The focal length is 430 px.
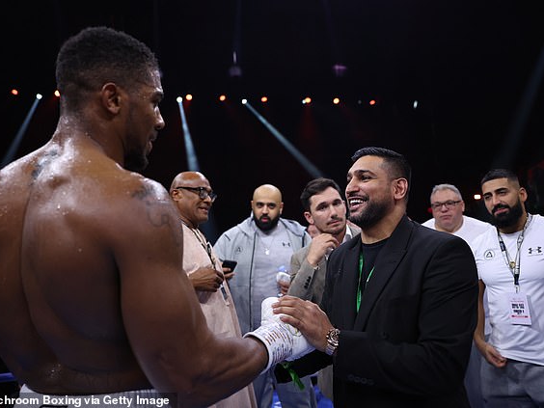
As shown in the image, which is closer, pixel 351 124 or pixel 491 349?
pixel 491 349

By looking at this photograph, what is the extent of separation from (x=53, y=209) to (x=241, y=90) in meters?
8.62

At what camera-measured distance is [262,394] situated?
3384 millimetres

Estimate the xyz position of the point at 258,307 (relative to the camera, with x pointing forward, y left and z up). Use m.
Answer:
(3.76, 0.11, -0.90)

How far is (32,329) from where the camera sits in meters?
1.00

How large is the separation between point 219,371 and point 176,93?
8582mm

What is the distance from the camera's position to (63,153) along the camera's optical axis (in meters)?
1.07

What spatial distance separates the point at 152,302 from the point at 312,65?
8207 mm

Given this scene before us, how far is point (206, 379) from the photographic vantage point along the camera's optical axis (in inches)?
39.7

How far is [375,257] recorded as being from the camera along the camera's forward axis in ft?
5.76

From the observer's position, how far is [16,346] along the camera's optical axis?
3.34 feet

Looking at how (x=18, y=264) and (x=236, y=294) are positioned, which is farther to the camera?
(x=236, y=294)

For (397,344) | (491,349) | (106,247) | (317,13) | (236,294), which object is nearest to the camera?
(106,247)

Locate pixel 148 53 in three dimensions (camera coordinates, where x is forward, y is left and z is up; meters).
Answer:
(1.20, 0.35, 0.42)

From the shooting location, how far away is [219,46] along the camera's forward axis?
7699 millimetres

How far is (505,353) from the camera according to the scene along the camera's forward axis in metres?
2.59

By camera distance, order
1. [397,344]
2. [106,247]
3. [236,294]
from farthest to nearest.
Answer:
[236,294] → [397,344] → [106,247]

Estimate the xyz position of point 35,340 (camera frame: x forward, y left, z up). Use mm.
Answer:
(1001, 551, -319)

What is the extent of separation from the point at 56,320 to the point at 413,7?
7100 millimetres

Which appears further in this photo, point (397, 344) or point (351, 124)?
point (351, 124)

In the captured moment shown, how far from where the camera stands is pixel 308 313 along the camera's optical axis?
1.43 m

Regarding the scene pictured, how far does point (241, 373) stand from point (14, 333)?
0.54 m

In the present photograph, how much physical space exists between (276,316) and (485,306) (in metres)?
2.05
